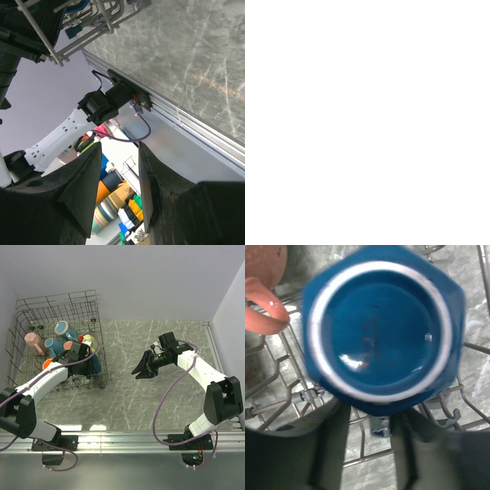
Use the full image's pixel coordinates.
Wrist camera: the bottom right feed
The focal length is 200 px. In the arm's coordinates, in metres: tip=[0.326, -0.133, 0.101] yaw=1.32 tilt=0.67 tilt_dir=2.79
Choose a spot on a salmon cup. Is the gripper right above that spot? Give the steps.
Salmon cup: pixel (247, 275)
Where the gripper would land: (371, 392)
Error right in the picture: about -0.079 m
Error up in the picture: about 0.080 m
Picture right, in the arm's axes = (cos(yaw), sin(yaw)) = (cos(1.32), sin(1.32)) = (0.248, 0.969)
Picture up, in the arm's axes = (-sin(yaw), cos(yaw)) = (-0.969, 0.248)
Move = error right * picture right + error up * picture up = -0.079 * (0.248, 0.969) + 0.080 * (-0.969, 0.248) = (-0.097, -0.057) m
Target = tip + move = (0.326, -0.133) + (-0.097, -0.057) = (0.229, -0.190) m
Length of the move = sqrt((-0.097)^2 + (-0.057)^2) = 0.113 m
Lined up (within 0.02 m)? 0.113 >= 0.02, so no
